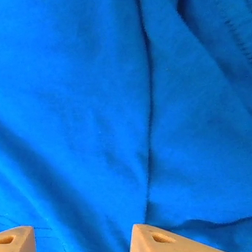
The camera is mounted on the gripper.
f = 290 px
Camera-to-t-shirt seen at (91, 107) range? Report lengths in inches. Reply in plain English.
The camera is separated from the t-shirt seen at (91, 107) by 5.6 inches.

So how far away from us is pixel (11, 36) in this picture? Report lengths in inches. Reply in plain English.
Pixel (11, 36) has a depth from the camera of 5.7 inches.

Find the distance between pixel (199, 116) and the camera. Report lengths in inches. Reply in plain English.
The depth at pixel (199, 116) is 5.0 inches.

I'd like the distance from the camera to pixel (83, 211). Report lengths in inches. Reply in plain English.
Looking through the camera, pixel (83, 211) is about 6.0 inches away.

